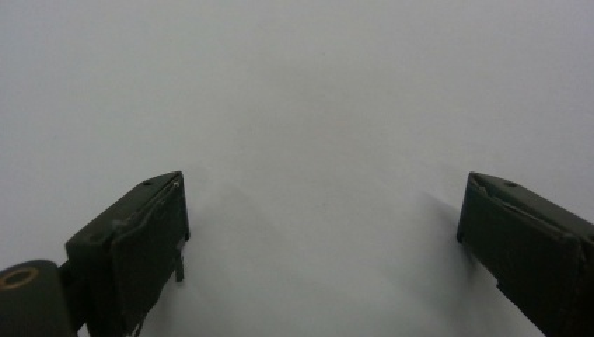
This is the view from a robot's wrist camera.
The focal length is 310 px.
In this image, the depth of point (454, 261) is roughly 10 cm.
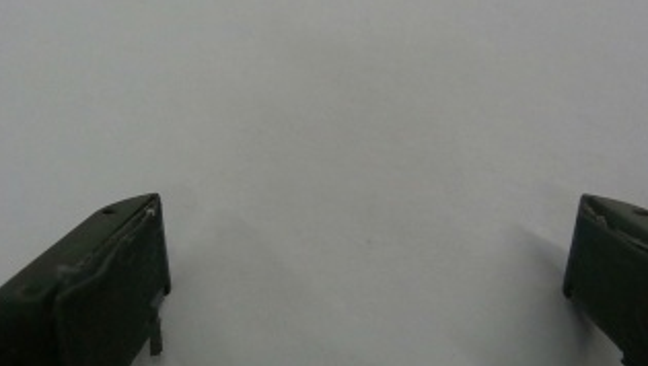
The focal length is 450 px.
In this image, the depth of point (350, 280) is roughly 10 cm.
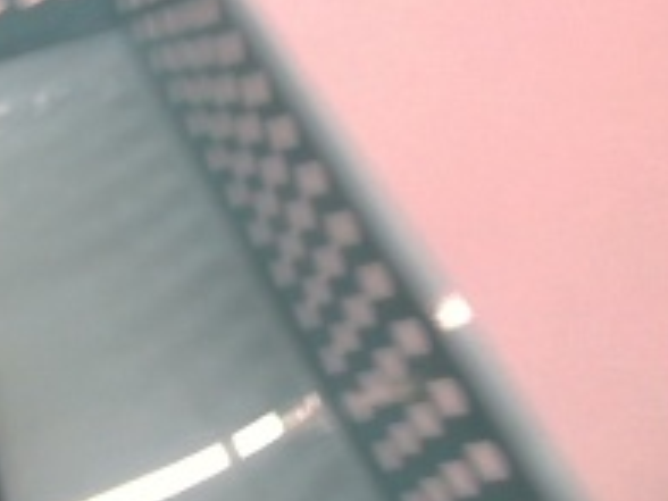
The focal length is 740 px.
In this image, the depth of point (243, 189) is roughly 22 cm.
